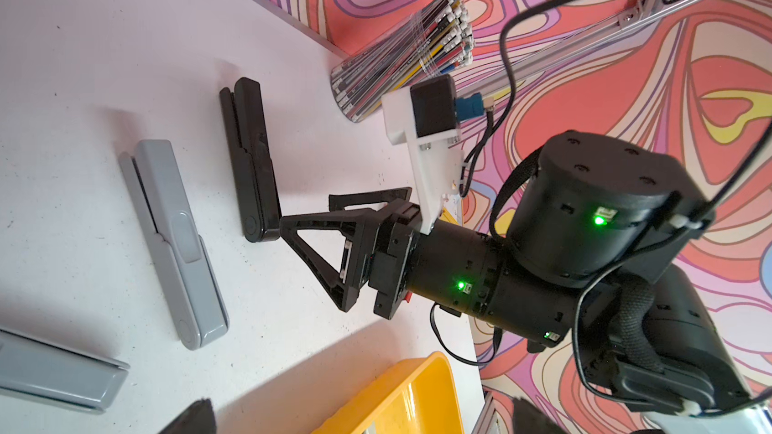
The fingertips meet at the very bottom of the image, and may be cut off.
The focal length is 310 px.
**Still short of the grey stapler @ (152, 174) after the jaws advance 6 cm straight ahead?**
yes

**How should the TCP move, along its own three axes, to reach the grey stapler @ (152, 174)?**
left 14.0 cm, then up 3.4 cm, then forward 14.4 cm

